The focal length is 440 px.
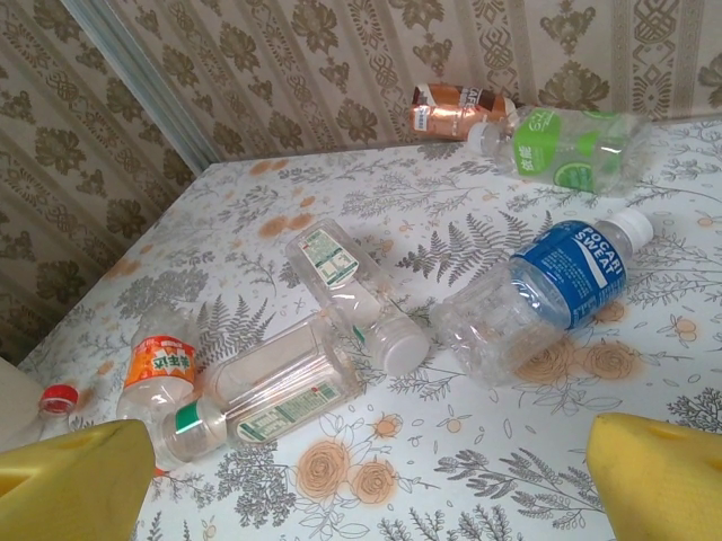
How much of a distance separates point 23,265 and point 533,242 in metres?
0.687

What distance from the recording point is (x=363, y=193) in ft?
1.742

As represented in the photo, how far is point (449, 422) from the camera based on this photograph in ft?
0.977

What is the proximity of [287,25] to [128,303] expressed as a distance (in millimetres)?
413

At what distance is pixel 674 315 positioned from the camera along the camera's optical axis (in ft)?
0.941

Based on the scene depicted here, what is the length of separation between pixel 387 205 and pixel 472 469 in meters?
0.299

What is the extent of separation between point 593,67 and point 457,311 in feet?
1.027

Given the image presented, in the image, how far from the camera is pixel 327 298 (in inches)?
13.83

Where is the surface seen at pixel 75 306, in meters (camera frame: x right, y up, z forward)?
(-0.453, -0.056, 0.683)

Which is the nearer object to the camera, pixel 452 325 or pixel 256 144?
pixel 452 325

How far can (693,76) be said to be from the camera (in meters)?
0.404

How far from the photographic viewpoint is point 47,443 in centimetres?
7.9

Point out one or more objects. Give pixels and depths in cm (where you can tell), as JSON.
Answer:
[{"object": "copper-brown-labelled bottle", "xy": [457, 109], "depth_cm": 47.9}, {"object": "orange-labelled bottle", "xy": [164, 366], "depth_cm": 38.0}, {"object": "green-labelled clear bottle", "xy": [565, 147]}]

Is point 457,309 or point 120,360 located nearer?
point 457,309

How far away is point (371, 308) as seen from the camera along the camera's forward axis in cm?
33.2

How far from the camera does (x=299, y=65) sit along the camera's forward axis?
593mm

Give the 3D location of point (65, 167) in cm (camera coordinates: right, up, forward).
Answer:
(-45.1, 15.5, 65.8)

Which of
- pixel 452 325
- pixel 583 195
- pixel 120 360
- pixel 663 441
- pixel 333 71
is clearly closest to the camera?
pixel 663 441
